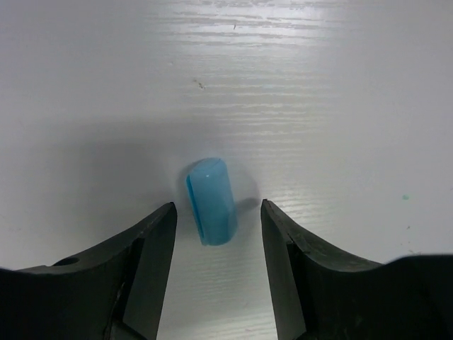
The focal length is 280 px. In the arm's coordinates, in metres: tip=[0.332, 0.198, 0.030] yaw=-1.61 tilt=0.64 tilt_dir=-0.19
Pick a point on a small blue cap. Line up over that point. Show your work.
Small blue cap: at (208, 180)
Where the gripper would land: (218, 208)
Offset right in the image ≈ -0.005 m
Offset up in the image ≈ 0.017 m
Image right, in the arm's axes = (cos(yaw), sin(yaw)) = (cos(-1.61), sin(-1.61)) = (-0.039, -0.999)
Image up, in the arm's axes = (-sin(yaw), cos(yaw)) = (0.999, -0.039)
Move = offset right × image right + offset up × image up = -0.005 × (-0.039, -0.999) + 0.017 × (0.999, -0.039) = (0.017, 0.004) m
New position = tip + move = (0.332, 0.198) + (0.017, 0.004) = (0.349, 0.202) m
Distance to move = √(0.017² + 0.004²) = 0.017 m
Lined up already (within 0.02 m)? 0.017 < 0.02, so yes
